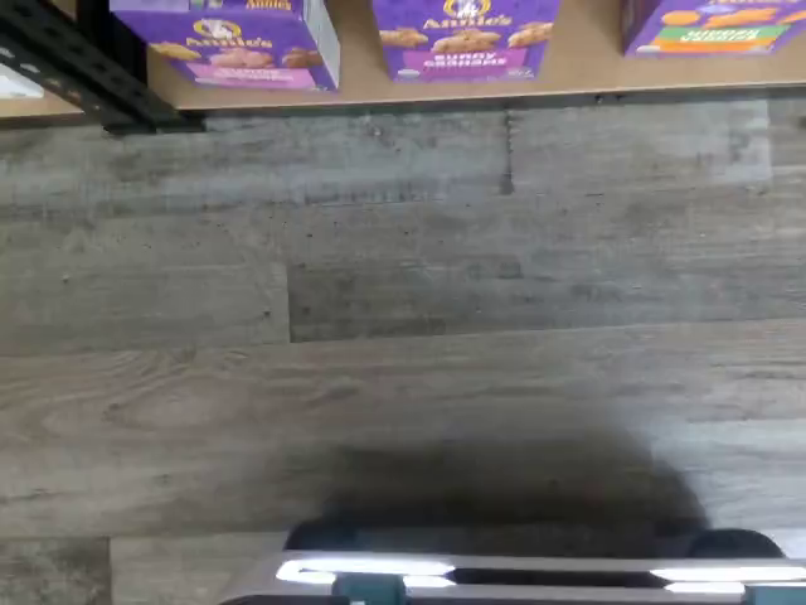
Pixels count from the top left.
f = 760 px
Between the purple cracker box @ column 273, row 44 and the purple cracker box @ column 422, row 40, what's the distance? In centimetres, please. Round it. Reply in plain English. approx 12 cm
